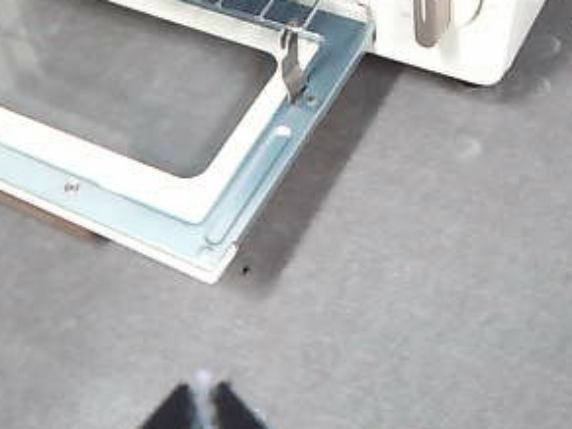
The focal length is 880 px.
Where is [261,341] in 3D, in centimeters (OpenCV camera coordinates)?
(-1.1, 5.9, 40.5)

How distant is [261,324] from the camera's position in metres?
0.410

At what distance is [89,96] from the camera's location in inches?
19.68

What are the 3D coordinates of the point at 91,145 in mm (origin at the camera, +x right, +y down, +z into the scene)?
(-96, -34, 429)

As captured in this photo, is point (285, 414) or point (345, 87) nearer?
point (285, 414)

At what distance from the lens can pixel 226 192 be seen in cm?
40.5

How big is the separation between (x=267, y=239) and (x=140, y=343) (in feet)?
0.267

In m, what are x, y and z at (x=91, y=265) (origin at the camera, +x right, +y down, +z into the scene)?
(-0.098, 0.026, 0.435)

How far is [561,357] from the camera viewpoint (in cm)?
39.2

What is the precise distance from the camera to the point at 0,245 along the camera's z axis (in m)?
0.444

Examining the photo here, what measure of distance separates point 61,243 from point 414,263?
176mm

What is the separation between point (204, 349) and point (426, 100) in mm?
181

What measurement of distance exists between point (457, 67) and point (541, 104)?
0.185 ft

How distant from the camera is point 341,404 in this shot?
385mm

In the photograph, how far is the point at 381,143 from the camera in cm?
46.4

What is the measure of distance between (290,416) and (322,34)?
19.3cm

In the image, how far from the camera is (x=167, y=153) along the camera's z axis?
0.472 metres

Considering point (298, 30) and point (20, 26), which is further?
point (20, 26)

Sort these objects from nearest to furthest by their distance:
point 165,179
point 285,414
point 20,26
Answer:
1. point 285,414
2. point 165,179
3. point 20,26

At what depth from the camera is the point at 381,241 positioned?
43.1 cm

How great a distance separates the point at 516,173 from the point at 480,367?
0.107 meters

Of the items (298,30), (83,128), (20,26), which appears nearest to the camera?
(298,30)

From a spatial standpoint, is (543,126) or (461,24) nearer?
(461,24)
